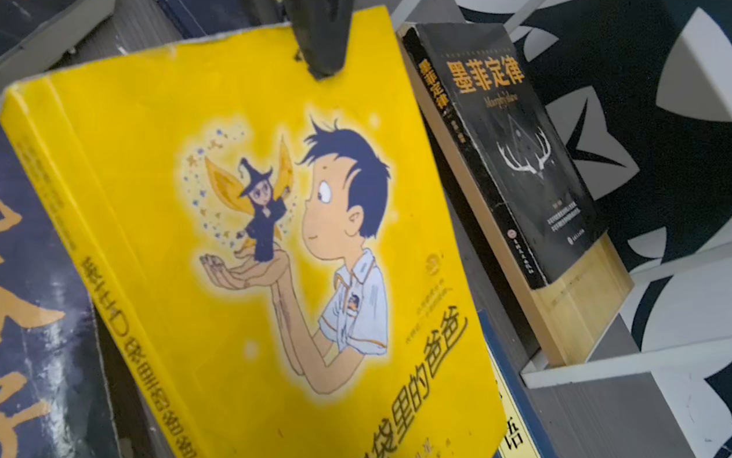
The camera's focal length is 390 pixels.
further back: the point at [598, 407] or the point at [256, 90] - the point at [598, 407]
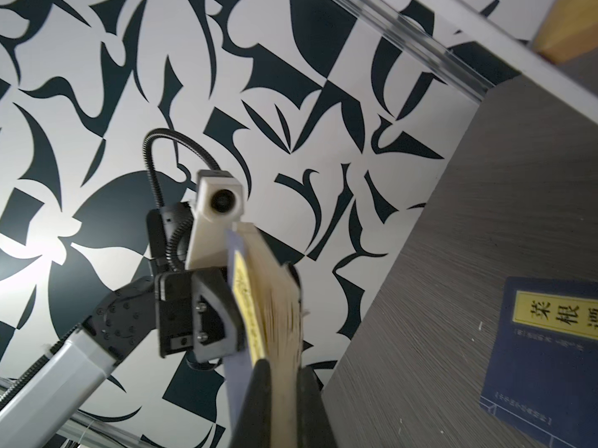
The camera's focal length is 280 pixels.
further back: the point at [105, 428] or the point at [541, 166] - the point at [105, 428]
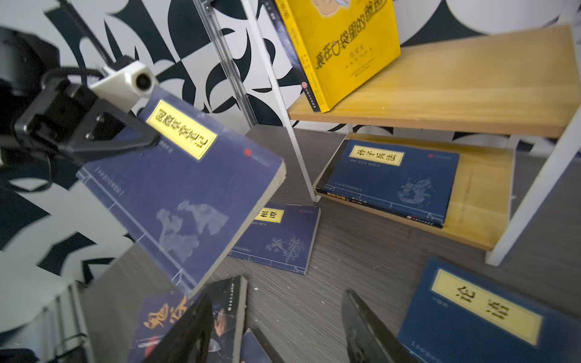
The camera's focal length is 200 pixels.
further back: the point at [329, 277] or the point at [516, 122] - the point at [329, 277]
